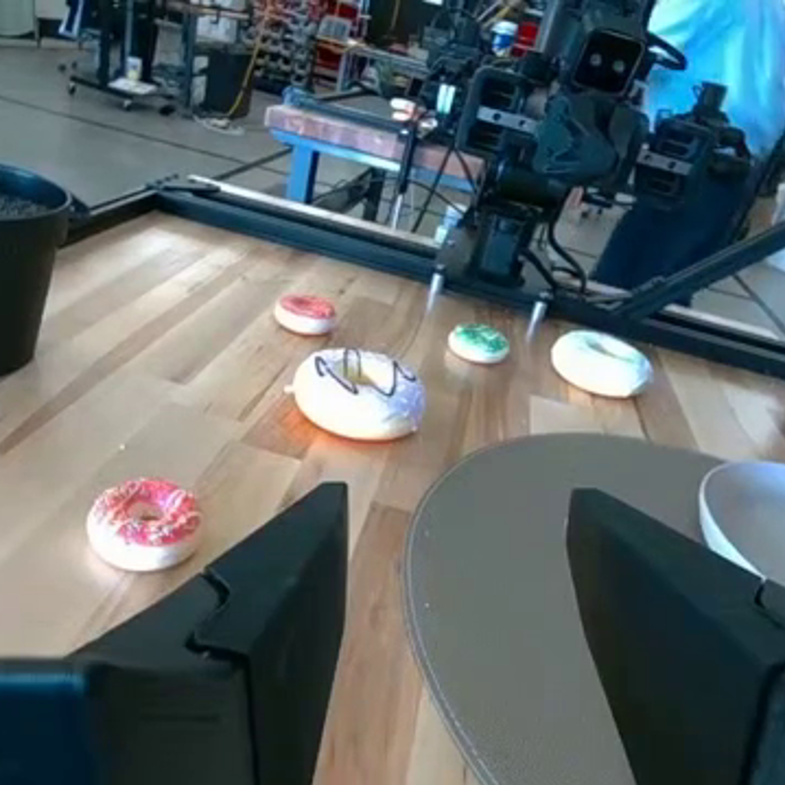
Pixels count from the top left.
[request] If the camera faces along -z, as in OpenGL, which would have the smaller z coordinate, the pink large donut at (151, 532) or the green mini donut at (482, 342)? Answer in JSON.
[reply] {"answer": "the green mini donut"}
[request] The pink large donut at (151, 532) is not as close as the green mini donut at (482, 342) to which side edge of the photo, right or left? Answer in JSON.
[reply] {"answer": "right"}
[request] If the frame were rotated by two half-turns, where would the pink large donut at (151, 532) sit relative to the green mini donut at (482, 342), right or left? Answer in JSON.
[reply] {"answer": "left"}
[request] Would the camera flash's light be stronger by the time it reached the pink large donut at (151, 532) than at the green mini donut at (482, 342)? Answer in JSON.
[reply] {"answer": "yes"}
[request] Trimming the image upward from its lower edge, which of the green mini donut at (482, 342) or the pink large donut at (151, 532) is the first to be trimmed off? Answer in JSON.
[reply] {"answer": "the pink large donut"}
